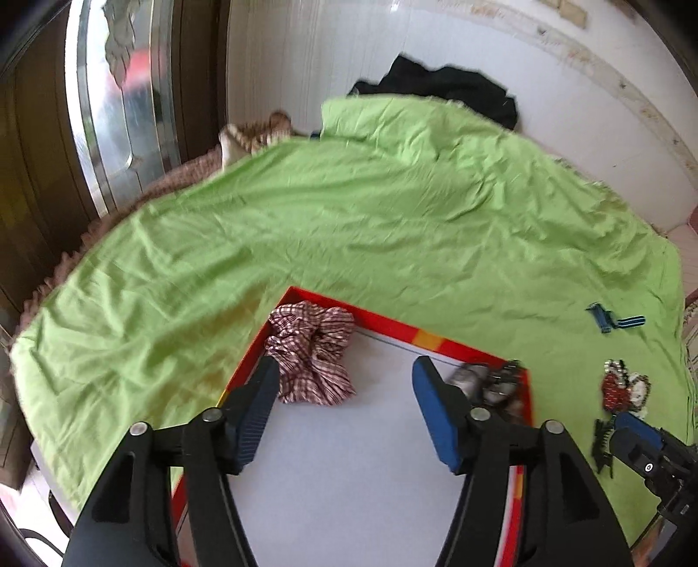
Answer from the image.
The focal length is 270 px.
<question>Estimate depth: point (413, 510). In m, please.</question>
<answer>0.151 m</answer>
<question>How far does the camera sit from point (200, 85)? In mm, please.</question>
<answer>613 mm</answer>
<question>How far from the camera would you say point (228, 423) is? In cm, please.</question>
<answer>7.1 cm</answer>
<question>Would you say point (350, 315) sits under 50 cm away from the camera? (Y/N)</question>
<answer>Y</answer>
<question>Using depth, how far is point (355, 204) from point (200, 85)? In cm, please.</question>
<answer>80.5 cm</answer>
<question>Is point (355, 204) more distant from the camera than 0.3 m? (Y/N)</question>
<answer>Y</answer>
